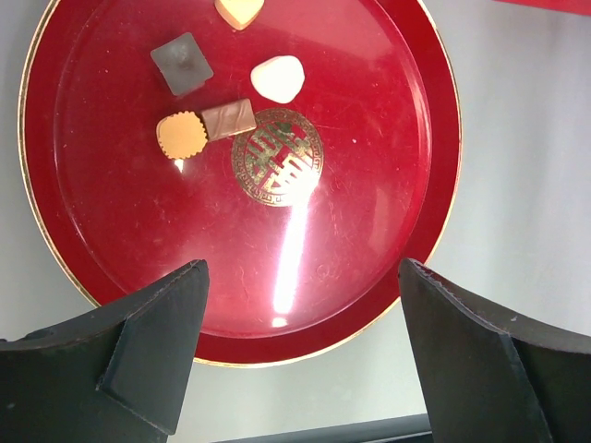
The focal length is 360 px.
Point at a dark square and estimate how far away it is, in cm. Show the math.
Location: (182, 63)
Opposite edges: (163, 76), (202, 53)
Span in the image = √((202 - 163)² + (76 - 53)²) = 45 px
Physical span ≈ 2.7 cm
Distance = focal length · physical span / span in the image = 360 · 2.7 / 45 = 21.6 cm
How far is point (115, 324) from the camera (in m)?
0.082
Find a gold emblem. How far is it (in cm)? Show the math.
Location: (277, 169)
Opposite edges: (247, 194), (310, 123)
Span in the image = √((310 - 247)² + (194 - 123)²) = 95 px
Physical span ≈ 7.0 cm
Distance = focal length · physical span / span in the image = 360 · 7.0 / 95 = 26.5 cm
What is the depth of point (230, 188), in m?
0.252
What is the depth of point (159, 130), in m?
0.211
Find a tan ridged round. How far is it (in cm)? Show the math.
Location: (182, 136)
Opposite edges: (159, 143), (204, 128)
Span in the image = √((204 - 159)² + (143 - 128)²) = 47 px
Physical span ≈ 2.8 cm
Distance = focal length · physical span / span in the image = 360 · 2.8 / 47 = 21.4 cm
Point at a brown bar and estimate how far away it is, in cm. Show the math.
Location: (228, 119)
Opposite edges: (205, 126), (252, 113)
Span in the image = √((252 - 205)² + (126 - 113)²) = 49 px
Physical span ≈ 3.1 cm
Distance = focal length · physical span / span in the image = 360 · 3.1 / 49 = 22.8 cm
